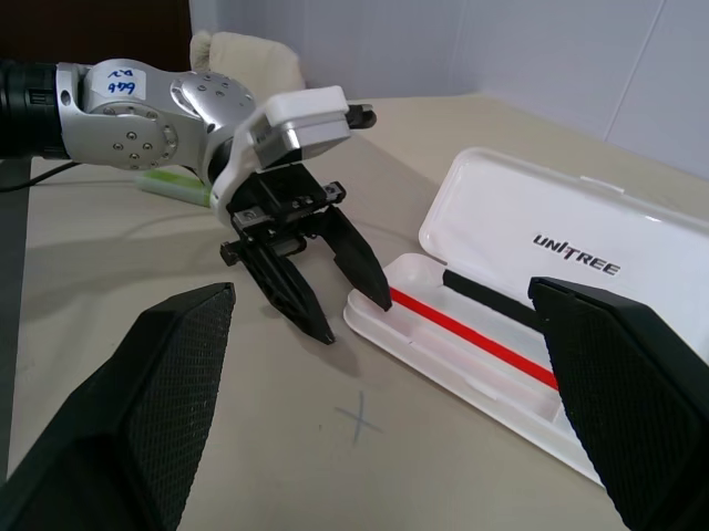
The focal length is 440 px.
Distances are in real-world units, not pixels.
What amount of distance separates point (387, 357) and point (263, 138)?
15.3cm

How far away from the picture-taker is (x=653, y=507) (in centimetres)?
6.3

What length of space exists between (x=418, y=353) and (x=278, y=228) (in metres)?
0.115

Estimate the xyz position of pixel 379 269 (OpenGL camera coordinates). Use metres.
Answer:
(0.021, -0.003, -0.286)

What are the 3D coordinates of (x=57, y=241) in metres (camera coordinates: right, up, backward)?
(-0.238, 0.019, -0.355)

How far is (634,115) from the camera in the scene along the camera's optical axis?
2.285ft

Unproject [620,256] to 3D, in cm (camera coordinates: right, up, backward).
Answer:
(18.2, 0.6, -28.9)

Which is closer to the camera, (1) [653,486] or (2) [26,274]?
(1) [653,486]

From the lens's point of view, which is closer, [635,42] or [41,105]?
[41,105]

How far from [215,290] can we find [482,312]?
0.829 feet

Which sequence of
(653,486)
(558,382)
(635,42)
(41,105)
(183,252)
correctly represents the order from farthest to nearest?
(635,42)
(183,252)
(41,105)
(558,382)
(653,486)

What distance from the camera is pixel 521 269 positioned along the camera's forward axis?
31.2 cm

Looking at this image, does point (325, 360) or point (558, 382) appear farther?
point (325, 360)

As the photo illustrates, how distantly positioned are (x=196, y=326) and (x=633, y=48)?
832 mm

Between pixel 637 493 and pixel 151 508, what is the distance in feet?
0.235

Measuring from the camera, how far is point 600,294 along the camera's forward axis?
81 mm

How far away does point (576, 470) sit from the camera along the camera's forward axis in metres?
0.225

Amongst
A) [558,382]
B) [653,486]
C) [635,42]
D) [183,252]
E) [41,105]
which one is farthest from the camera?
[635,42]

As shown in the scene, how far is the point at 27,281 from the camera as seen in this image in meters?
0.310

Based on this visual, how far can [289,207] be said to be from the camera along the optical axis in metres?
0.258

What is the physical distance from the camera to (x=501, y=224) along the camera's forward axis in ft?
1.053

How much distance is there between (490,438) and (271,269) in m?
0.155

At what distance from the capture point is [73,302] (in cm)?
29.9
